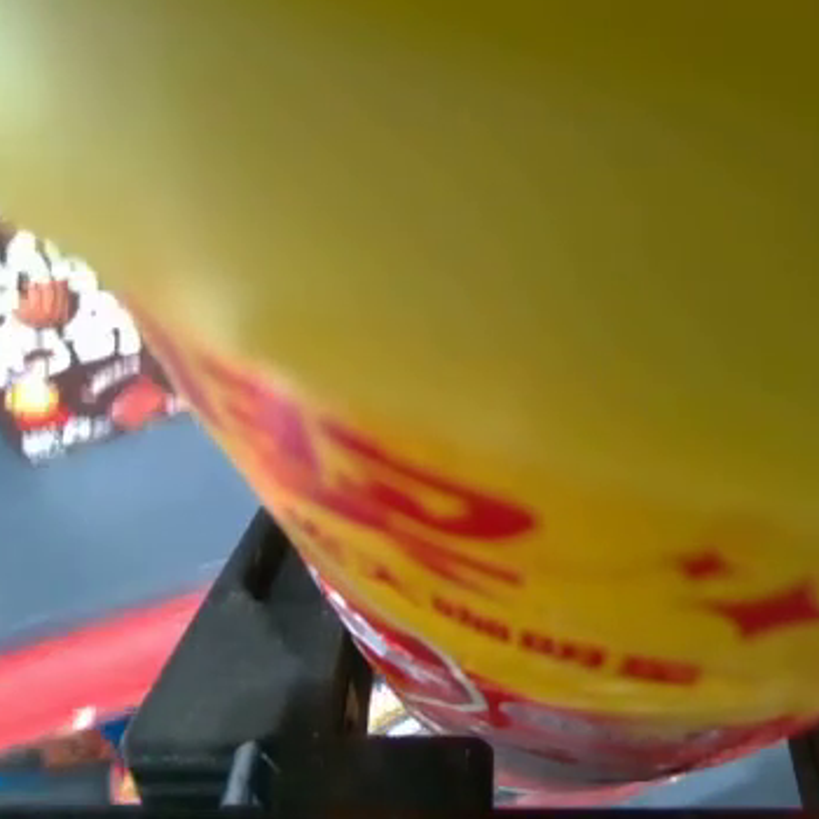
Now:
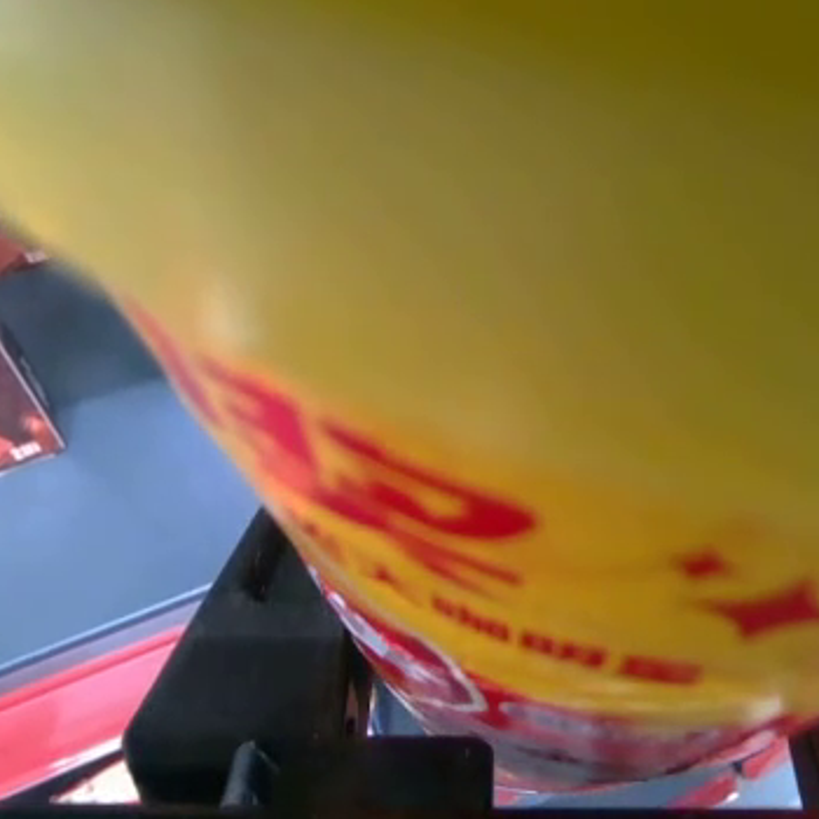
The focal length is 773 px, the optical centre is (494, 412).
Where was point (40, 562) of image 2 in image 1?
[186, 503]
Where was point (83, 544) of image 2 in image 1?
[222, 489]
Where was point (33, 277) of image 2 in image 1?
hidden
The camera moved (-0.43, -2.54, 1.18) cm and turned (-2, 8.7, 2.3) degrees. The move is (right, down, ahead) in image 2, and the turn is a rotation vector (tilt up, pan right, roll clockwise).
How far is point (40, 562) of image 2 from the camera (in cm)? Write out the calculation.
In image 1: (186, 503)
Lens distortion: small
Without the rotation = (186, 503) rotated by (2, -8.7, -2.3) degrees = (45, 497)
Shift in y = 497 - 562 = -65 px
Pixels from centre = 497 - 412 = 85 px
Depth = (focal length * move down - pixels from centre * move ahead) / shift = (773 * (-2.54) - 85 * 1.18) / (-65) = (-1963.42 - 100.3) / (-65) = -2063.72 / (-65) = 31.7 cm
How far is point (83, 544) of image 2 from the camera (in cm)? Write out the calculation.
In image 1: (222, 489)
Lens distortion: small
Without the rotation = (222, 489) rotated by (2, -8.7, -2.3) degrees = (86, 480)
Shift in y = 480 - 544 = -64 px
Pixels from centre = 480 - 412 = 68 px
Depth = (focal length * move down - pixels from centre * move ahead) / shift = (773 * (-2.54) - 68 * 1.18) / (-64) = (-1963.42 - 80.24) / (-64) = -2043.66 / (-64) = 31.9 cm
